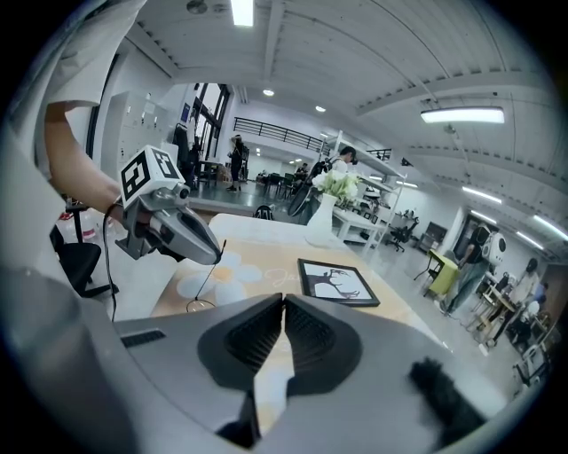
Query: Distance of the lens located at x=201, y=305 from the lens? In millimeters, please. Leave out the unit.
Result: 188
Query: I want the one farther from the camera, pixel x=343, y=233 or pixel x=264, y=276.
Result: pixel x=343, y=233
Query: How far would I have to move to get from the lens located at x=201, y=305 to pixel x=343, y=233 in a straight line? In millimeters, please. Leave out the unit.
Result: 1595
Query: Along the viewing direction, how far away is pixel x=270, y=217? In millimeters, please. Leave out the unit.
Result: 2489
